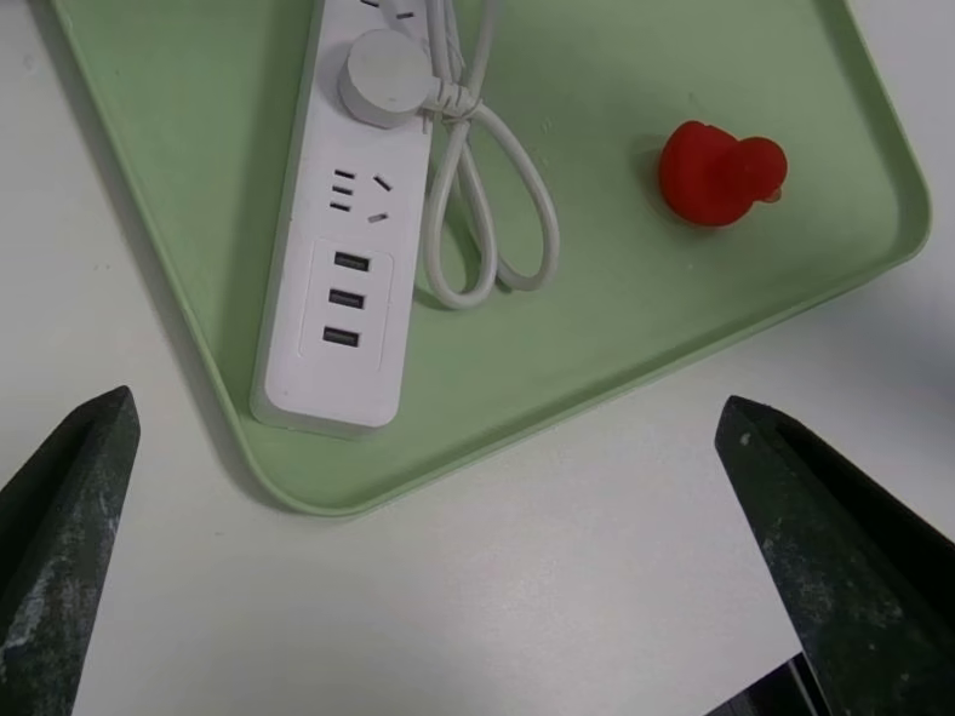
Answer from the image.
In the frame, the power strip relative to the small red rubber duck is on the left.
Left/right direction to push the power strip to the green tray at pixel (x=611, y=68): right.
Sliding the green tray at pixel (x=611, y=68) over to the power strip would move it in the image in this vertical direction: down.
